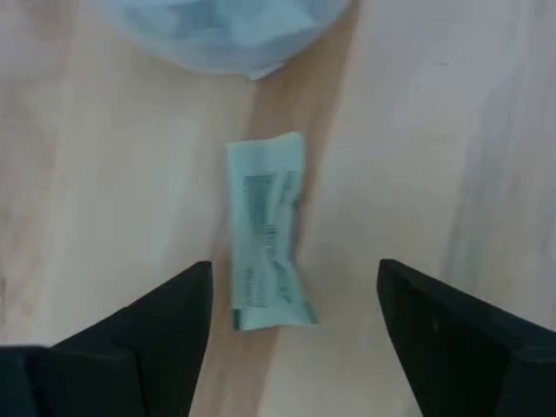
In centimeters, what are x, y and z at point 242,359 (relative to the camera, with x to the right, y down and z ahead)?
(-1.2, 4.9, 12.1)

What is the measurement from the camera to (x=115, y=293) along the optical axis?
128mm

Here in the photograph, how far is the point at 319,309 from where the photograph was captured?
0.119 metres

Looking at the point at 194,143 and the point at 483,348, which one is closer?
the point at 483,348

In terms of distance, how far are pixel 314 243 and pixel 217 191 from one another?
0.119ft

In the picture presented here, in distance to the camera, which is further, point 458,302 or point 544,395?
point 458,302

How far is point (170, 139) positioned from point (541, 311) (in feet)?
0.419

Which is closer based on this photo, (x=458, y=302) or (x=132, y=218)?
(x=458, y=302)

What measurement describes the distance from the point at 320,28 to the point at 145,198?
0.262 feet

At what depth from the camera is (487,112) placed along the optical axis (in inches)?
4.60

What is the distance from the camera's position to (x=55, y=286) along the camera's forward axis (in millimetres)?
130

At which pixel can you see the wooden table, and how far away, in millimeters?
[494,151], 116 millimeters

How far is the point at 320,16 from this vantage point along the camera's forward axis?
11.6 cm

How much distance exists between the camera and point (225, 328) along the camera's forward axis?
122mm

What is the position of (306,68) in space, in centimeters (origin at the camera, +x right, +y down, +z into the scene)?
(0.9, -4.6, 12.4)

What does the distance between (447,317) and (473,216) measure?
0.053m

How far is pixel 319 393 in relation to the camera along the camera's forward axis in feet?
0.385

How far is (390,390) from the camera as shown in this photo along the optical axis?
115 millimetres
